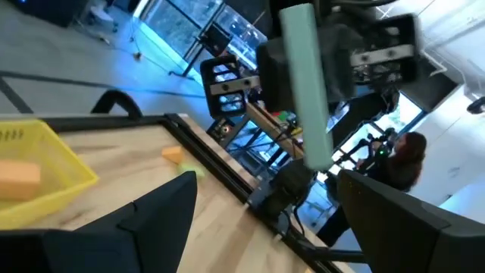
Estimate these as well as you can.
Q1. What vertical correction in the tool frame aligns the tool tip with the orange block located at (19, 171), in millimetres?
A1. The gripper's vertical error to the orange block located at (19, 171), expressed in its own frame, is 67 millimetres down.

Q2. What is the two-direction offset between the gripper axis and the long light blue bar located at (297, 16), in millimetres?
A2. It's 19 millimetres to the right and 73 millimetres up.

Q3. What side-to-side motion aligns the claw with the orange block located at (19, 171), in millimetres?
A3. About 254 millimetres to the left.

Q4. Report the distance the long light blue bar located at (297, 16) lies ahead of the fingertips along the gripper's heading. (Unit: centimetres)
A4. 5.4 centimetres.

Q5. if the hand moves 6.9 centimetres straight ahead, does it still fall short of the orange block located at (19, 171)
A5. Yes

